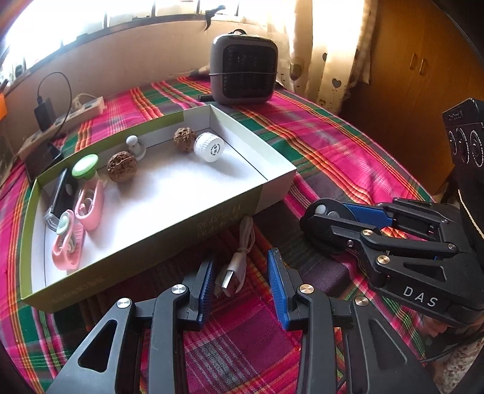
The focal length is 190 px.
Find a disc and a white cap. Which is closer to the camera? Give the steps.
Disc: pixel (329, 205), depth ≈ 13.9 cm
White cap: pixel (209, 148), depth ≈ 17.2 cm
Depths: 13.9 < 17.2
Closer to the camera: disc
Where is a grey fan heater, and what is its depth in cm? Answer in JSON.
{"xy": [243, 73], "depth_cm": 24.8}
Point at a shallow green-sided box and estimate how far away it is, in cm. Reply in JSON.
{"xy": [272, 188], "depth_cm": 14.1}
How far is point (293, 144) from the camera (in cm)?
23.0
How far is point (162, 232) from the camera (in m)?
0.096
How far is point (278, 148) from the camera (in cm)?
21.9
